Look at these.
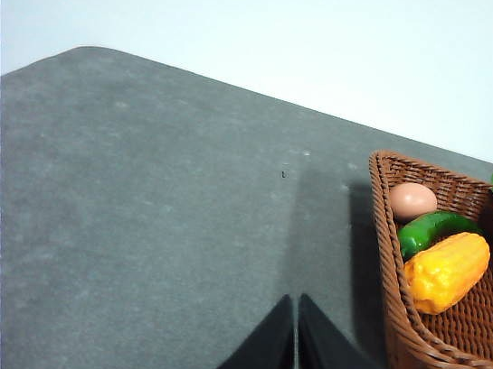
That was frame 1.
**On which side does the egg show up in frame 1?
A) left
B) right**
B)

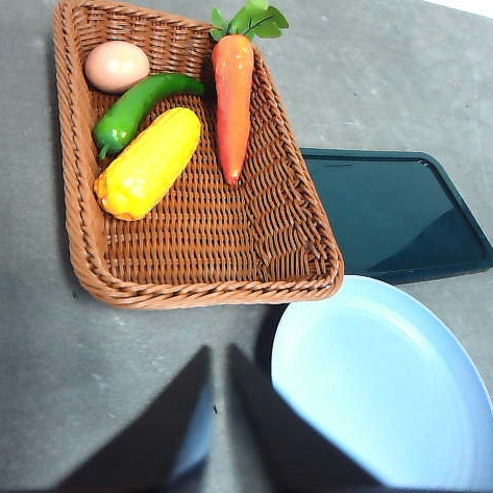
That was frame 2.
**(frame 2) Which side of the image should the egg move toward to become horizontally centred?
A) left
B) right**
B)

